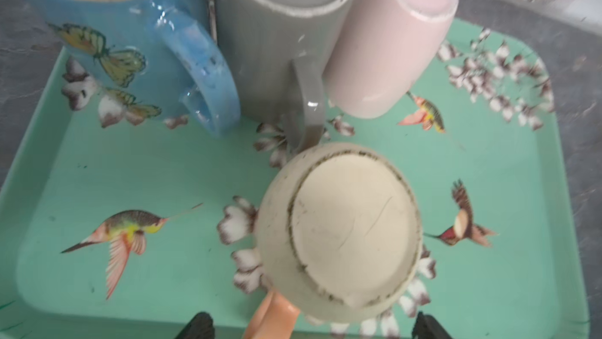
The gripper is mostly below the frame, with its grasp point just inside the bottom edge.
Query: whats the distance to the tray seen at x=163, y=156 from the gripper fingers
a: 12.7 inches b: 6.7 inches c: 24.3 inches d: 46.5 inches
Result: b: 6.7 inches
